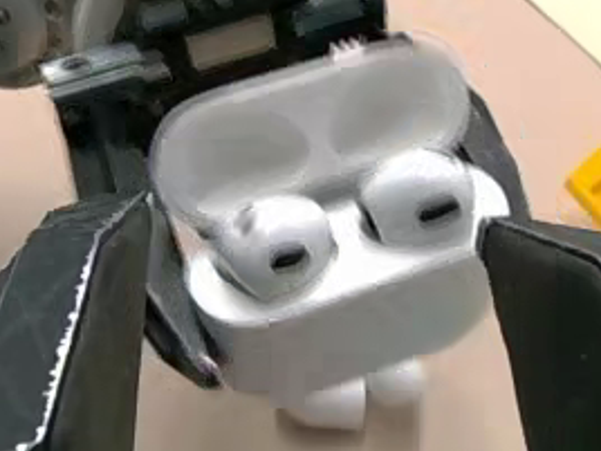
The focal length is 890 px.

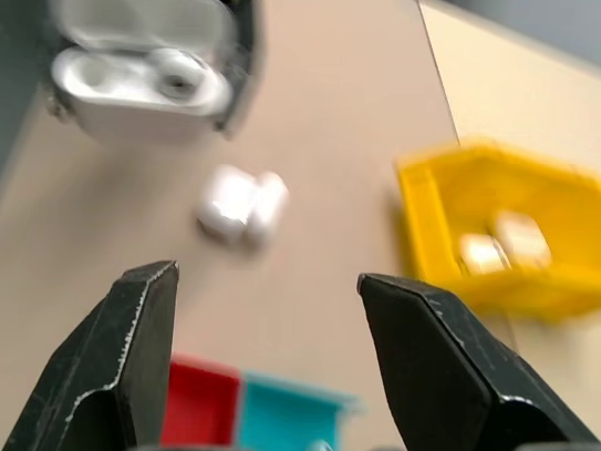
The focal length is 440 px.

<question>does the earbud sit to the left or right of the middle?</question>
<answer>left</answer>
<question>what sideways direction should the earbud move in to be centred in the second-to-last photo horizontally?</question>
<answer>left</answer>
